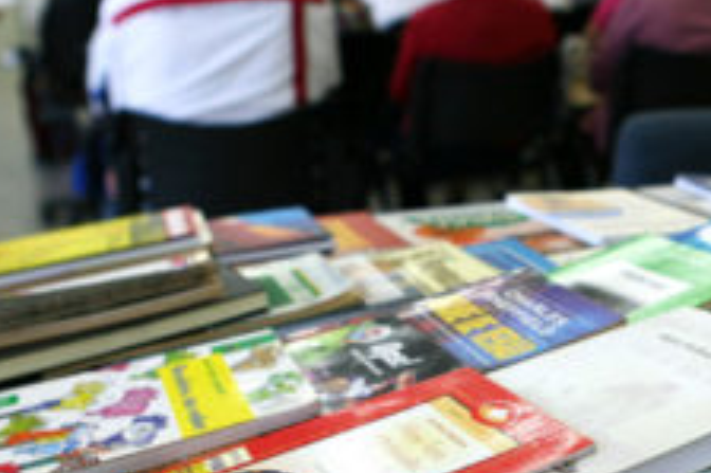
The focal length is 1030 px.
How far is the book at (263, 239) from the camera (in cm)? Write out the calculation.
Endpoints: (212, 246), (326, 230)
Real size ~ 14.4 cm
Size in pixels = sqrt((326 - 212)**2 + (246 - 230)**2) = 115 px
Depth = focal length * real size / size in pixels = 1030 * 14.4 / 115 = 129.0 cm
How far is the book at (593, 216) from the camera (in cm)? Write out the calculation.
Endpoints: (505, 201), (706, 221)
Real size ~ 27.1 cm
Size in pixels = sqrt((706 - 505)**2 + (221 - 201)**2) = 202 px
Depth = focal length * real size / size in pixels = 1030 * 27.1 / 202 = 138.2 cm
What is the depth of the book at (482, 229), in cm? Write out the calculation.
Endpoints: (381, 221), (573, 238)
Real size ~ 26.7 cm
Size in pixels = sqrt((573 - 381)**2 + (238 - 221)**2) = 193 px
Depth = focal length * real size / size in pixels = 1030 * 26.7 / 193 = 142.5 cm
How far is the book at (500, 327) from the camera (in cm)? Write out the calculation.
Endpoints: (405, 312), (622, 320)
Real size ~ 20.4 cm
Size in pixels = sqrt((622 - 405)**2 + (320 - 312)**2) = 217 px
Depth = focal length * real size / size in pixels = 1030 * 20.4 / 217 = 96.8 cm
